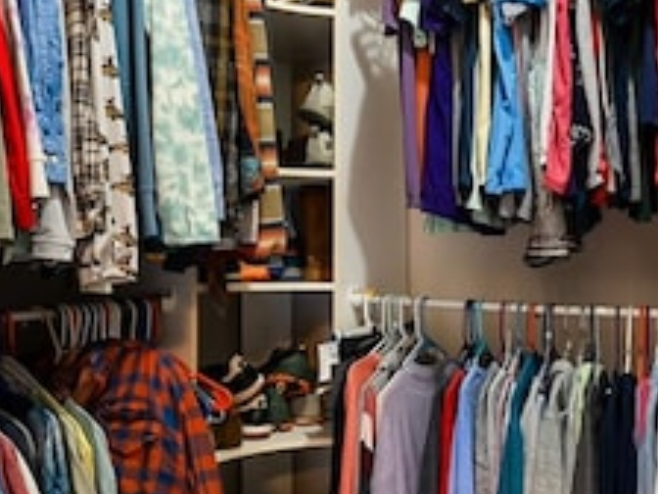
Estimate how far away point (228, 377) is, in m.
2.135
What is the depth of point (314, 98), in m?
2.262
